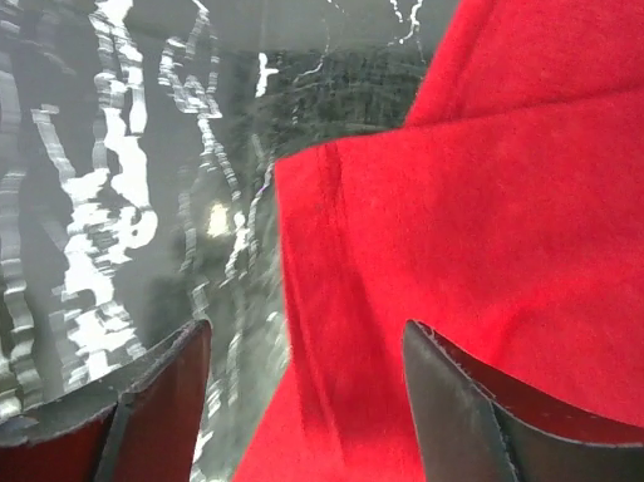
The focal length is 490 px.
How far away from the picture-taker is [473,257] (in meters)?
0.164

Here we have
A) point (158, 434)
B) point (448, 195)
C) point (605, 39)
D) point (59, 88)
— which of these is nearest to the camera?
point (158, 434)

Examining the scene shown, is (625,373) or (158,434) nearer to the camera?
(158,434)

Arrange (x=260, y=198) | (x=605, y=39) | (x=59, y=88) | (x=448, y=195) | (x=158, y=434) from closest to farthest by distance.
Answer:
(x=158, y=434), (x=605, y=39), (x=448, y=195), (x=260, y=198), (x=59, y=88)

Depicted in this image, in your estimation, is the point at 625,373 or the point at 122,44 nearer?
the point at 625,373

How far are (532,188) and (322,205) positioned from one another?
0.235ft

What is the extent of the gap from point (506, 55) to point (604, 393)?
0.359 feet

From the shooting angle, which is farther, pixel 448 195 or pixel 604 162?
pixel 448 195

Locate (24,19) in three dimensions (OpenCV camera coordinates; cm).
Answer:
(-14.8, -11.0, 24.5)

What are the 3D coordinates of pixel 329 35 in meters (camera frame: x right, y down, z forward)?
(0.003, -0.075, 0.183)

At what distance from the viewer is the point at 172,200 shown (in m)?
0.227

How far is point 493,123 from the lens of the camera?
15.5cm

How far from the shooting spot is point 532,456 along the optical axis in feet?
0.210

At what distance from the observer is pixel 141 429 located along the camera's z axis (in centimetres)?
8.8

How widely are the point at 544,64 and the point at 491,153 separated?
0.094ft

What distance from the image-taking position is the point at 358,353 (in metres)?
0.185

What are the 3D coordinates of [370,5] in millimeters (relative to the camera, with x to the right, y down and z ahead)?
(17, -82, 176)

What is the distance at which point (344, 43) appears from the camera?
0.182 meters

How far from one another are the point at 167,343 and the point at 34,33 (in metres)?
0.204

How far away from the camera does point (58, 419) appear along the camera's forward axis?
0.246 feet

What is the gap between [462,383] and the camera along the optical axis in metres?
0.095

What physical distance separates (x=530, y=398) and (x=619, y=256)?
0.081m

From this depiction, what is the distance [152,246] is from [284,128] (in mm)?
91
